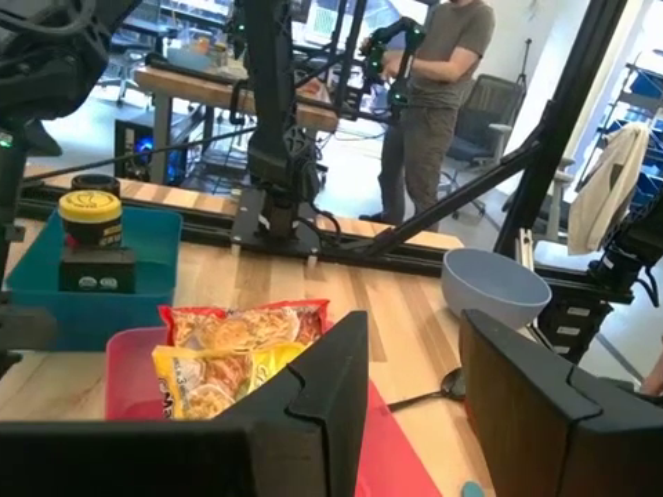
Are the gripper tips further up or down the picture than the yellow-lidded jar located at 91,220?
down

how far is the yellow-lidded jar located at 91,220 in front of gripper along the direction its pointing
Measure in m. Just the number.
0.297

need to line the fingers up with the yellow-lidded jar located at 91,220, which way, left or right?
left

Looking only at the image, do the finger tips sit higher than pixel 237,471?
yes

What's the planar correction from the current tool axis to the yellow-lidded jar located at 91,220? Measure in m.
0.277 left, 0.056 down

